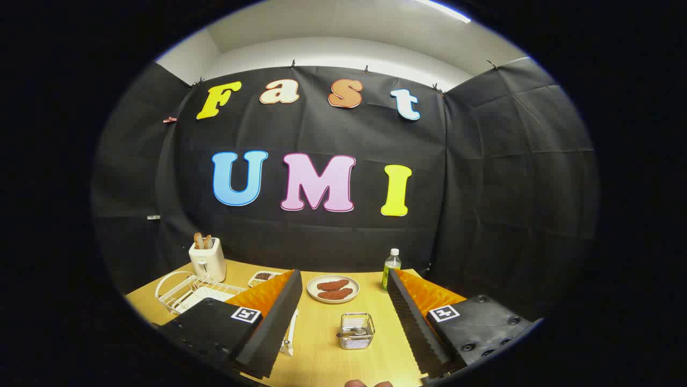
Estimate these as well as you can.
Input: Tell me how far into the scene the surface at (351, 79) sits, measured from the camera. Answer in cm.
Output: 82.2 cm
Input: Which has the lower depth value, the surface at (393, 195) or the green bottle near (389, 264)?
Output: the green bottle near (389, 264)
Input: So how far away from us is the white toaster near (207, 260) in this picture in cm?
Output: 43.5 cm
Input: Assess if the surface at (476, 272) is at a larger distance from the camera than the pale plate near (333, 289).
Output: yes
Input: Can you tell how far the surface at (351, 306) is from the camera in cm?
Output: 49.4 cm
Input: Less than 160 cm between the lens and the surface at (261, 95)?
Output: yes
Input: What's the camera depth reading for the surface at (268, 253) in cm?
Output: 74.0 cm
Input: Distance of the surface at (344, 136) from the lens in cm?
Output: 81.5 cm
